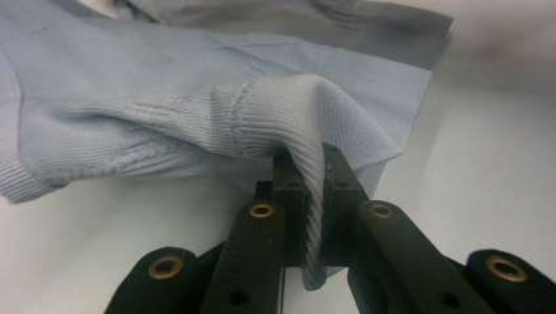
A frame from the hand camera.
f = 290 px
### From the camera's point of view, which is nearer: the spot at pixel 445,79 or the spot at pixel 273,121? Return JSON.
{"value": "spot at pixel 273,121"}

### If I'm looking through this camera, how far away is the spot at pixel 441,209? (Unit: cm) Return JSON.
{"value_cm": 17.4}

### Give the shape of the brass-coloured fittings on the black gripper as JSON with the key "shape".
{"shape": "round"}

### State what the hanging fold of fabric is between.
The fold of fabric is between the black jaws of the gripper.

### For the spot at pixel 26,242 and the spot at pixel 337,217, which is farther from the camera? Return JSON.
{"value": "spot at pixel 26,242"}

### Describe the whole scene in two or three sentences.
A black gripper with brass-coloured fittings is holding a fold of pale blue ribbed fabric. The rest of the fabric spreads out toward the upper left, with a greyer piece of material at the top. The surface behind it all is plain and whitish.

### Is the separation between the pale blue knit cloth @ 197,111 and the camera under 5 cm? Return JSON.
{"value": false}

